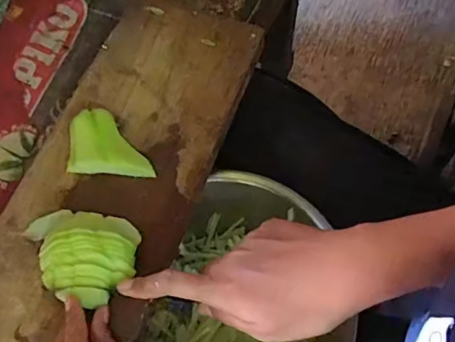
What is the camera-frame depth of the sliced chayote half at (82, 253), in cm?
38.9
